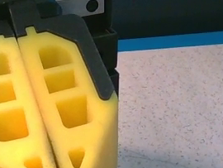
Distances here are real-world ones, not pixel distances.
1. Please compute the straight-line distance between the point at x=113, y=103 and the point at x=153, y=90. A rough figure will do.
47 centimeters
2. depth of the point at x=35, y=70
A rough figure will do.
11 centimeters
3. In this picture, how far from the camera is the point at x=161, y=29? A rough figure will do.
76 centimeters
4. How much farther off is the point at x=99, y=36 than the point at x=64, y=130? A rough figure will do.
6 centimeters
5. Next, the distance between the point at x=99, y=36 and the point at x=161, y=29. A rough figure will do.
62 centimeters
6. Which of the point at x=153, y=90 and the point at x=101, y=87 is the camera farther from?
the point at x=153, y=90
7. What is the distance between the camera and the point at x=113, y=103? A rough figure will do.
10 centimeters
